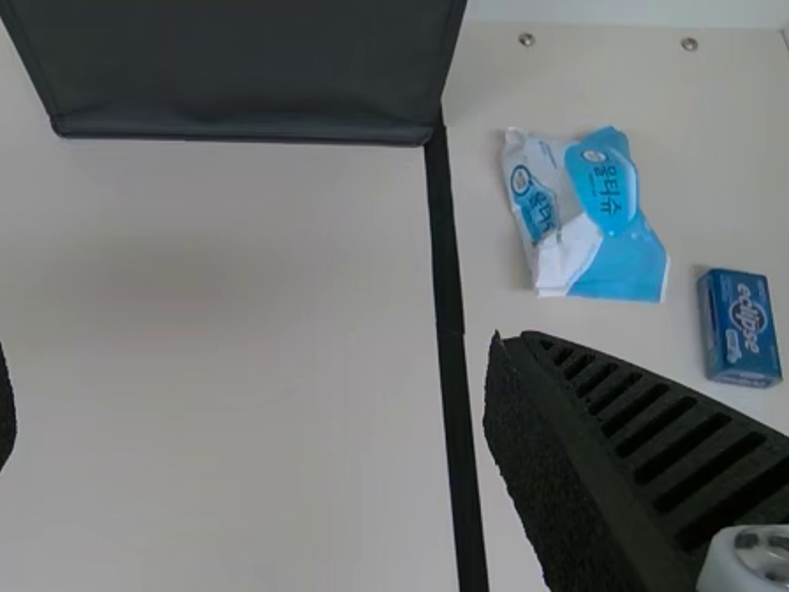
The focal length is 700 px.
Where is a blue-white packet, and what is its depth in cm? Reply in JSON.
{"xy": [589, 240], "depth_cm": 45.0}
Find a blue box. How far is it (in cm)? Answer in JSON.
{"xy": [738, 318], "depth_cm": 45.9}
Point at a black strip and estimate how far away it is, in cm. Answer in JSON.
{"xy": [441, 199], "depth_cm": 52.0}
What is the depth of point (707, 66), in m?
0.582
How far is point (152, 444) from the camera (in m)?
0.438
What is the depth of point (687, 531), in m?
0.071
